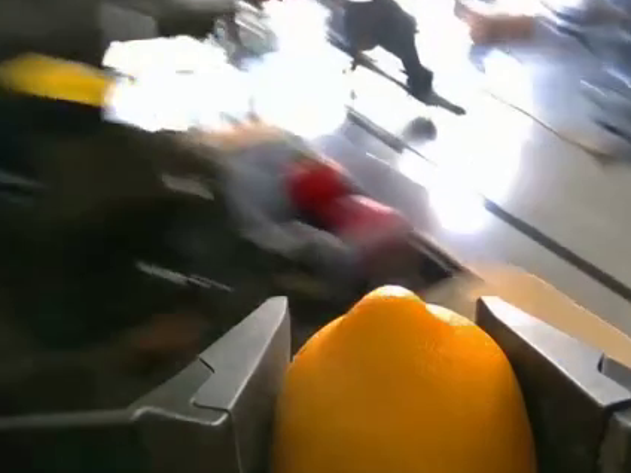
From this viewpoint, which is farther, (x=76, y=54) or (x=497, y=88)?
(x=497, y=88)

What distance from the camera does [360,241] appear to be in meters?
0.41

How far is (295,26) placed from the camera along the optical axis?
348.3 cm

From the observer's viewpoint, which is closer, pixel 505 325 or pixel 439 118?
pixel 505 325

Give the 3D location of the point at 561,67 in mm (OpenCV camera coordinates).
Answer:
(2060, -1415, 3863)

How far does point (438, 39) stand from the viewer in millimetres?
3192

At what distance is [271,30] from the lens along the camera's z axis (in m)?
3.47

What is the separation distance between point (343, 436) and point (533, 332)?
0.125 feet

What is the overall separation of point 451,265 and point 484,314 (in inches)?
14.88

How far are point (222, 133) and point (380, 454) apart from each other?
2.203 feet

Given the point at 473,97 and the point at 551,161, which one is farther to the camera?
the point at 473,97

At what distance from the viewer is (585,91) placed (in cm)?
346.0

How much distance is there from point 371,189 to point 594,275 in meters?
1.60

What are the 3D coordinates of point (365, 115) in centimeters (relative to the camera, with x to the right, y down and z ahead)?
(32.2, -77.2, 305.2)

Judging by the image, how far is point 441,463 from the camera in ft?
0.24

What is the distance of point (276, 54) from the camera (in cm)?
354.7

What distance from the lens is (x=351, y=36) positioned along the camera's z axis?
2434mm
